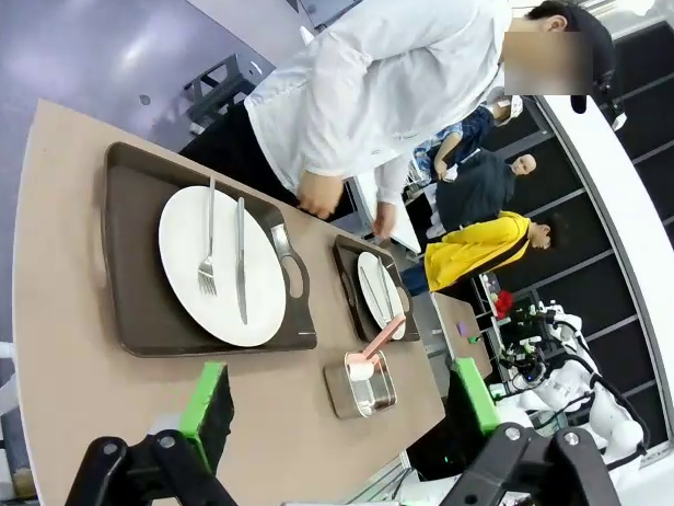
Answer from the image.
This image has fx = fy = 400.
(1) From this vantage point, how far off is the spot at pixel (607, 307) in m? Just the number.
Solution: 3.20
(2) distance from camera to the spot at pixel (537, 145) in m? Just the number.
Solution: 3.65
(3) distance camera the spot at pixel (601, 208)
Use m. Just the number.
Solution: 3.24
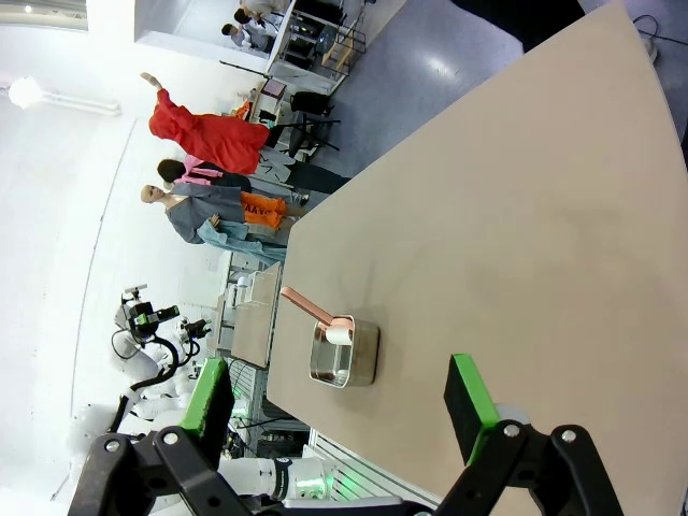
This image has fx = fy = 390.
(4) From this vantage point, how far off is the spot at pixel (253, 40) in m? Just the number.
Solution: 3.80
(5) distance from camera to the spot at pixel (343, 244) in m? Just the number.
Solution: 0.90
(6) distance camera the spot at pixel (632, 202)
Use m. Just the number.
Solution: 0.29
